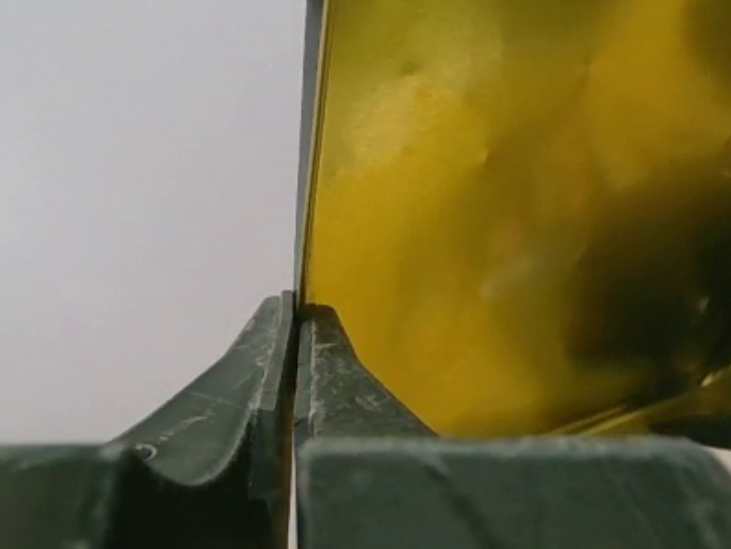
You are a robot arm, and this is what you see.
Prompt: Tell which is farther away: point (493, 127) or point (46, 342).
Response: point (46, 342)

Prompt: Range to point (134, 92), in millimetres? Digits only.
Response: 596

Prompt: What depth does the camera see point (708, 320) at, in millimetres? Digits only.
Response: 225

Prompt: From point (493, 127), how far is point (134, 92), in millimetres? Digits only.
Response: 510

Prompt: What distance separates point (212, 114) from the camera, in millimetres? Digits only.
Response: 616

